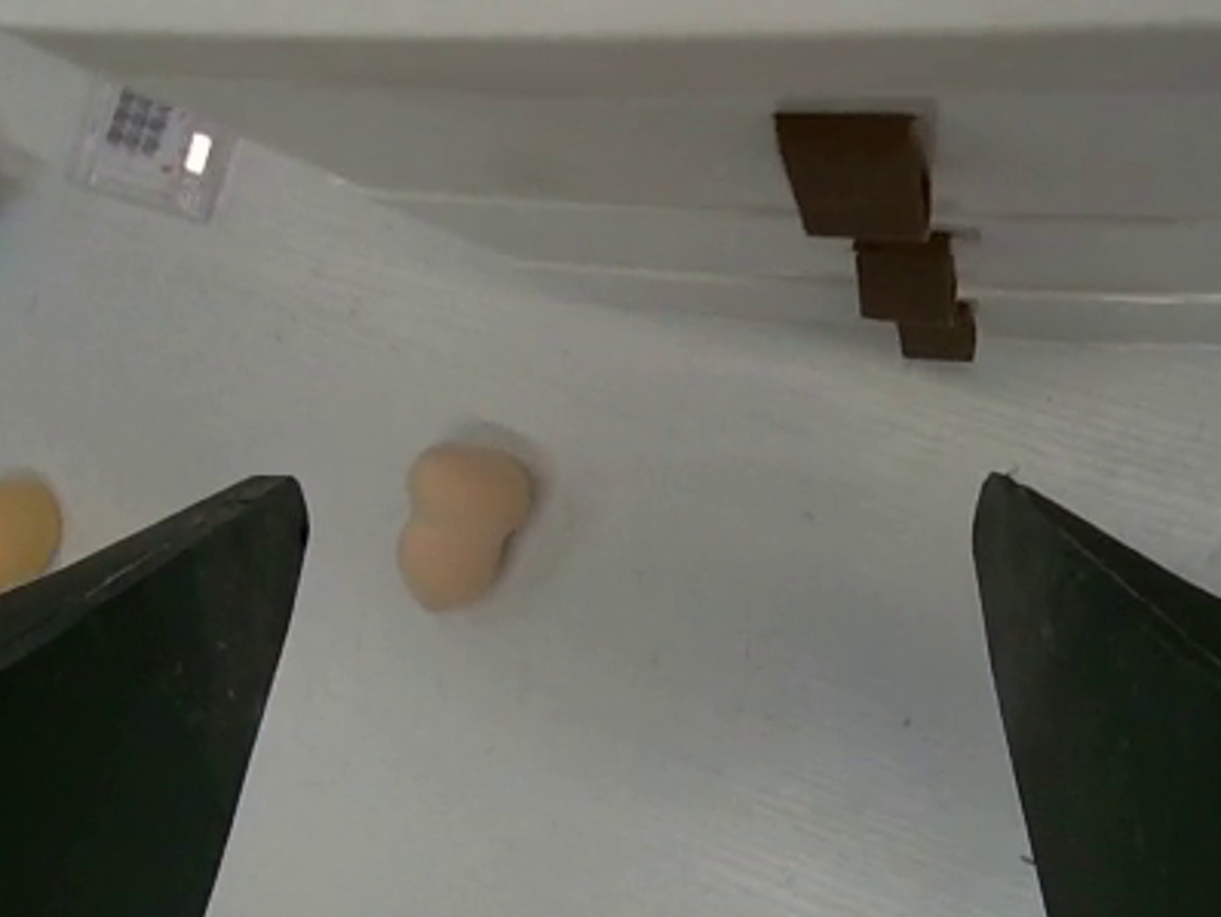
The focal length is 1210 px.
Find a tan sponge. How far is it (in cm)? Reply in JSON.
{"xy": [464, 516], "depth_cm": 37.8}
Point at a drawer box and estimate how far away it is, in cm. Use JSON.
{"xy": [630, 81], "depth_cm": 16.5}
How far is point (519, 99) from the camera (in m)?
0.179
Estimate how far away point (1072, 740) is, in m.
0.116
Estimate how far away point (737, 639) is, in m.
0.382
